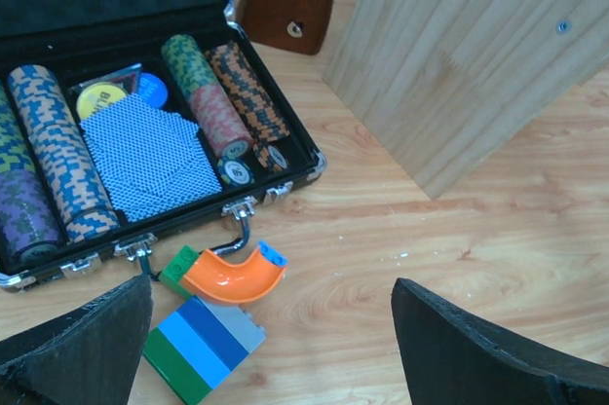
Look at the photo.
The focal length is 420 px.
Would the blue patterned card deck at x=147, y=156 make it through a 0.06 metres-wide passage?

Nope

Let me know the depth of the open poker-chip case at x=147, y=229.

About 0.346 metres

Find the real distance, not the image one, between the blue patterned card deck at x=147, y=156 and the shelf at x=459, y=88.

About 0.290 metres

